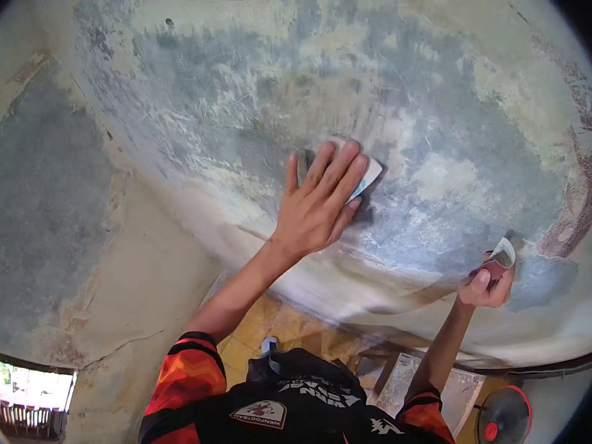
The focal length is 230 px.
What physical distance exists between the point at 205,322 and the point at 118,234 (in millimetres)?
673

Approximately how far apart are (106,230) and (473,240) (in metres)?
1.023

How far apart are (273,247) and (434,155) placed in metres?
0.243

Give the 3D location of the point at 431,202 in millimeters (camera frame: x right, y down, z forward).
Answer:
(162, -24, 236)

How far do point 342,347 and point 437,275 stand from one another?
1272mm

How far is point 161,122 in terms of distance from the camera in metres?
0.359

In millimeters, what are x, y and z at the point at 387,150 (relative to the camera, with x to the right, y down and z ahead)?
(94, -73, 211)

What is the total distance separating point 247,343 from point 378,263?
132.4 centimetres

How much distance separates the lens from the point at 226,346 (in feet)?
4.364

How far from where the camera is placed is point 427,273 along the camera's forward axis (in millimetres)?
368

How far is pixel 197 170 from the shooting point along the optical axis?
1.556 feet

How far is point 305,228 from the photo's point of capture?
288 mm

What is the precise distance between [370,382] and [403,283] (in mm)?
982

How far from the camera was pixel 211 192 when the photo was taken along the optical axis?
0.548 meters

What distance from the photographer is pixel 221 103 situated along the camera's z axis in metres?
0.257

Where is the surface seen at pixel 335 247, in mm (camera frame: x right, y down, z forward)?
(85, 55, 476)

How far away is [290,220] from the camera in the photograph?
0.307 m

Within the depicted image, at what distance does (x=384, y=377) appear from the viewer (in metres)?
0.682
